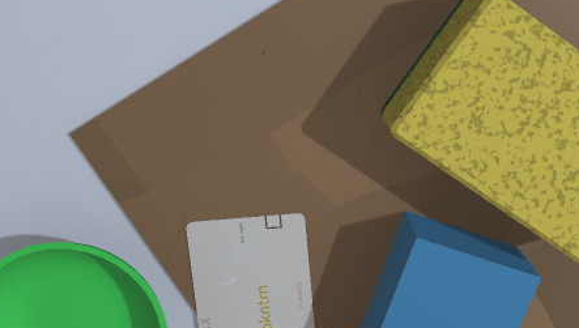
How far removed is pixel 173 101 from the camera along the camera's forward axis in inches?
11.74

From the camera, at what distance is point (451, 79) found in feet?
0.829

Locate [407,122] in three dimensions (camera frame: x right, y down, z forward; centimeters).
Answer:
(4.5, -1.6, 25.8)

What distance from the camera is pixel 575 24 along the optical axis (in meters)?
0.284

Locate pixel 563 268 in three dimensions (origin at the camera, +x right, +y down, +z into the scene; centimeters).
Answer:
(12.7, 4.8, 31.5)

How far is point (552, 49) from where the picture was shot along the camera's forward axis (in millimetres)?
249

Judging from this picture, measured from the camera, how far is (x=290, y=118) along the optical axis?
0.981 feet

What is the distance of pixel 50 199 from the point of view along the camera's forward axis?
0.314 metres

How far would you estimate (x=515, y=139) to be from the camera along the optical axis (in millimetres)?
258

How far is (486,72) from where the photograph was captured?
252 millimetres

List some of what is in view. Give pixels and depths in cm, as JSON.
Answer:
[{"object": "sponge", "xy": [536, 127], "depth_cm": 25.7}, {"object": "block", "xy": [441, 323], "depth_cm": 28.8}, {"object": "card", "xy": [248, 292], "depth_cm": 32.1}]
